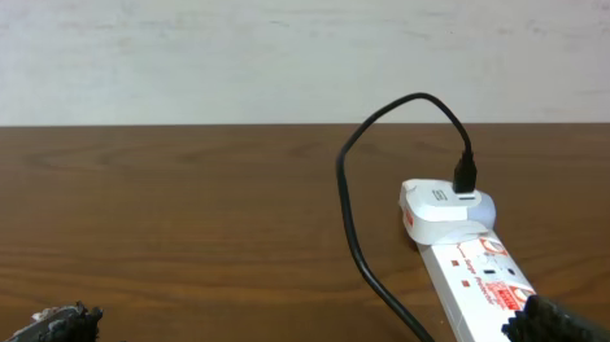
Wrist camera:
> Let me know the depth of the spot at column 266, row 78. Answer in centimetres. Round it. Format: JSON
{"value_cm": 59}
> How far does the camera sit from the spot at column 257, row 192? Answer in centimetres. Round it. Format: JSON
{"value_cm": 46}
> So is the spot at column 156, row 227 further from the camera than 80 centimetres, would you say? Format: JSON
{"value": false}
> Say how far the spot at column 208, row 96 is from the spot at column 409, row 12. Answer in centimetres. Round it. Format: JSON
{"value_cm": 29}
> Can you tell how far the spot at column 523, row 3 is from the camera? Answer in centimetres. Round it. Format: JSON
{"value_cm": 56}
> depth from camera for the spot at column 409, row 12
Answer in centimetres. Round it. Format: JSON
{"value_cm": 56}
